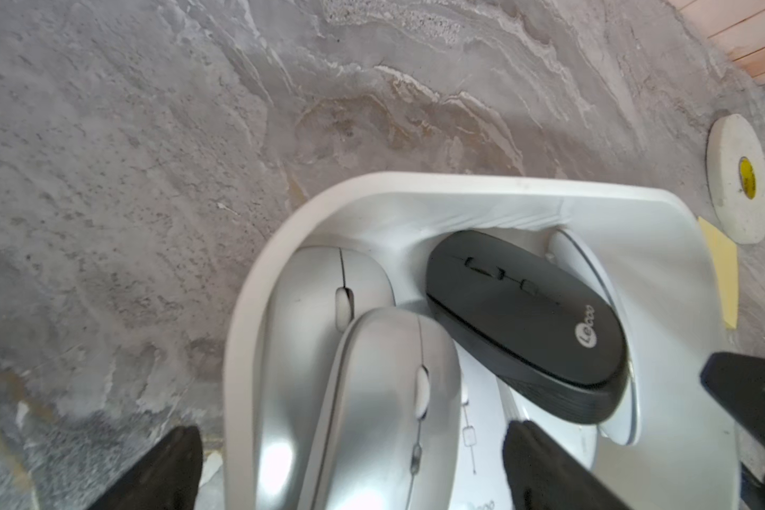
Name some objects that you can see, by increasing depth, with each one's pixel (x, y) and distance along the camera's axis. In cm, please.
1. black computer mouse: [531, 322]; 13.8 cm
2. yellow sticky note: [723, 250]; 32.0 cm

